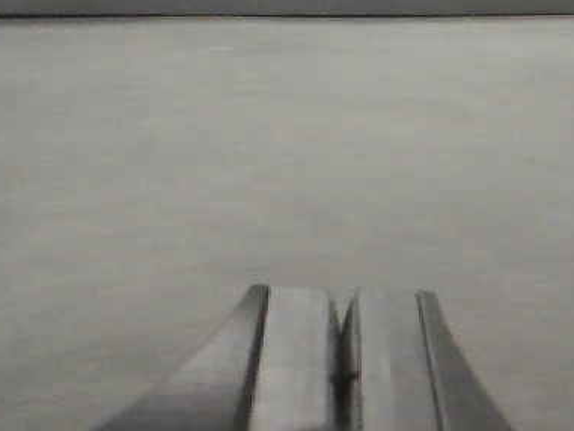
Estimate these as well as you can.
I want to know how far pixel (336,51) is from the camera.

0.843 m

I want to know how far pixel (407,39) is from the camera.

0.893 m

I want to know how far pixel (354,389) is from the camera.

0.095 m

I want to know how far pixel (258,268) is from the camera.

0.420 m

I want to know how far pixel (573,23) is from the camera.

0.997 m

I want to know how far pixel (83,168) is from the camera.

0.548 m

